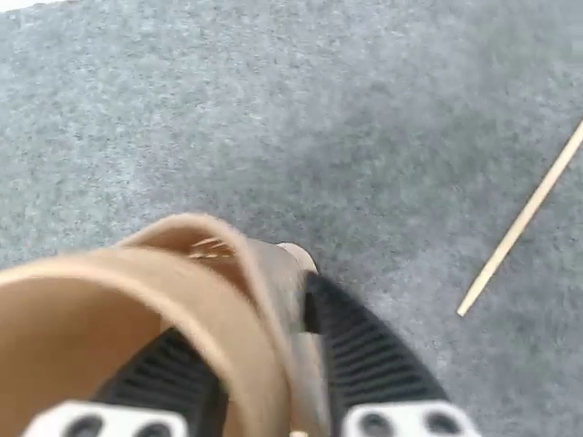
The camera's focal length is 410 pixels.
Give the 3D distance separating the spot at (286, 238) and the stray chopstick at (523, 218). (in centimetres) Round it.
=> 13
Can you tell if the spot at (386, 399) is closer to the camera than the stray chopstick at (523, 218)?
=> yes
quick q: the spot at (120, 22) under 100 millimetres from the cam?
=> no
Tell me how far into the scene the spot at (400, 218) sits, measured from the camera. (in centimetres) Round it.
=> 23
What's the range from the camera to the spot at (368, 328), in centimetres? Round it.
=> 11
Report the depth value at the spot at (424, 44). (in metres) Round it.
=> 0.25
